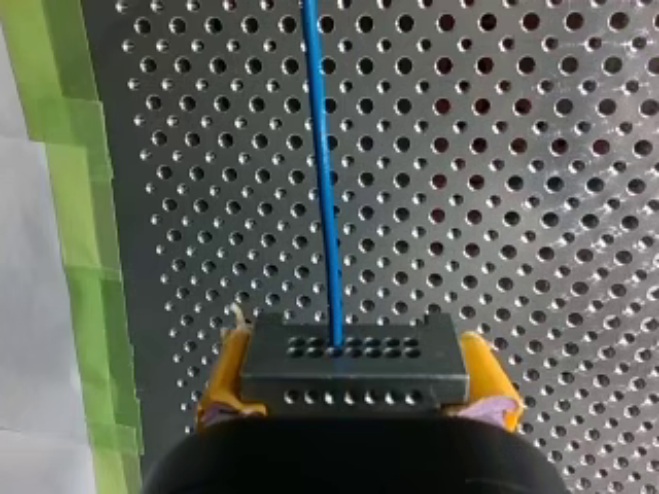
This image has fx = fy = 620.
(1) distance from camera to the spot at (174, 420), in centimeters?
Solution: Estimated at 44.7 cm.
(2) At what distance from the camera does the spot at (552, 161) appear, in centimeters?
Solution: About 32.3 cm from the camera.
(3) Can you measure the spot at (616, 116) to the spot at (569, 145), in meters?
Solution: Roughly 0.025 m in a straight line.
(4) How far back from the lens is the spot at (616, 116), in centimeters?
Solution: Looks like 30.9 cm.
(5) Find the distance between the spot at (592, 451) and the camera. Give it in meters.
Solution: The spot at (592, 451) sits about 0.387 m away.
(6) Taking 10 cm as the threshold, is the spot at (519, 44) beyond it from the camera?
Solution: yes
